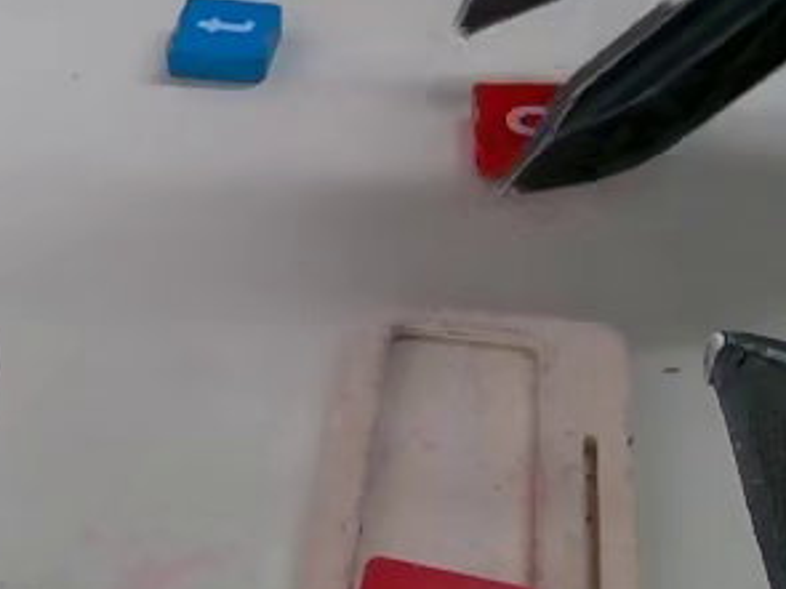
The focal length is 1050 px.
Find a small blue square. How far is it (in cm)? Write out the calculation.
Position in the image: (222, 35)
Edges: (175, 35), (276, 45)
Size in pixels = √((276 - 175)² + (45 - 35)²) = 101 px
Actual size ≈ 3.0 cm
Depth = focal length × actual size / size in pixels = 1050 × 3.0 / 101 = 31.2 cm
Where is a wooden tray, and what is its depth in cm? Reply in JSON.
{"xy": [478, 430], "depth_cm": 21.7}
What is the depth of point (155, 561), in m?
0.199
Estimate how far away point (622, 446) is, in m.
0.210
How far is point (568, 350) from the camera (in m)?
0.229
